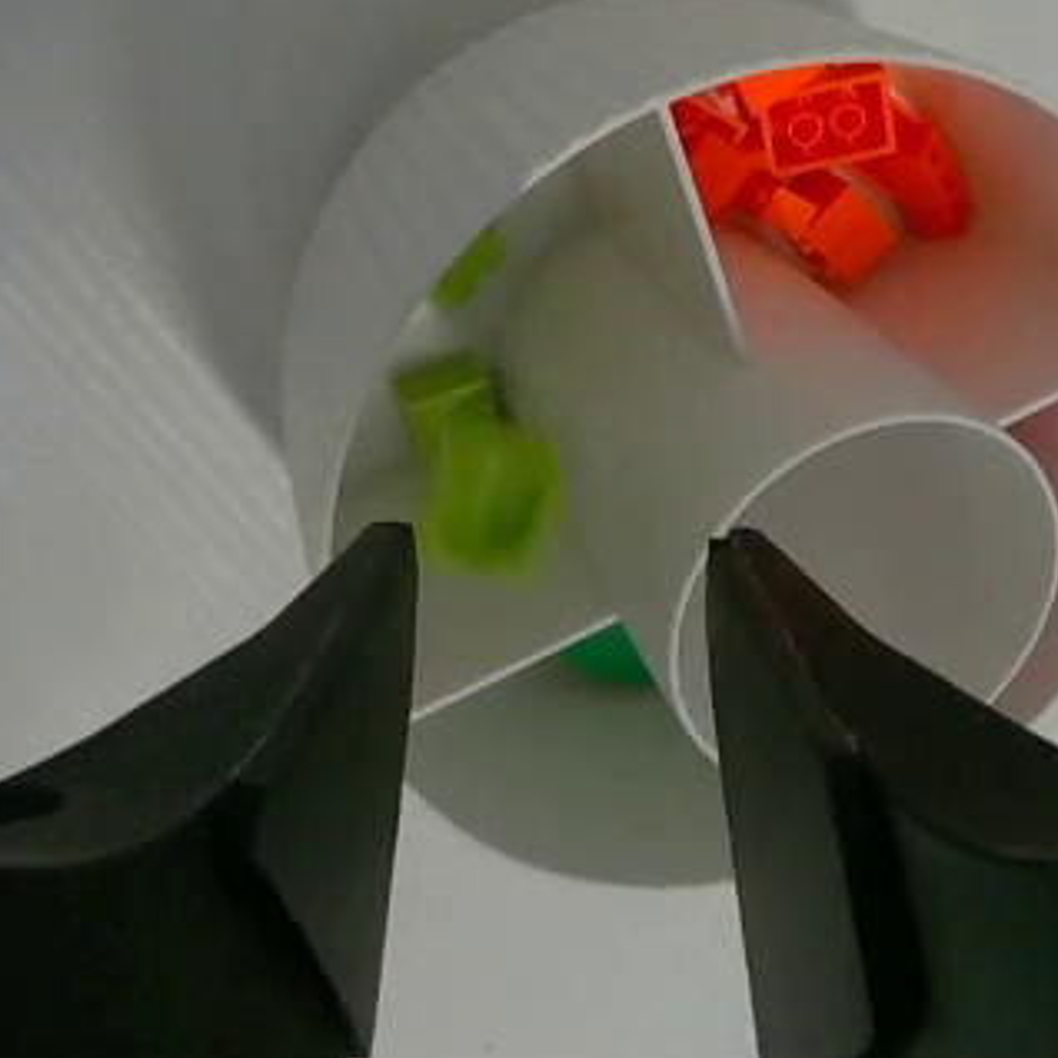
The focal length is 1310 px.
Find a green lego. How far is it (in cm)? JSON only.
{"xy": [497, 494], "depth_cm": 21.7}
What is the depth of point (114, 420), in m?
0.260
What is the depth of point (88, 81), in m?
0.233
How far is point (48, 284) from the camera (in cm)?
24.6
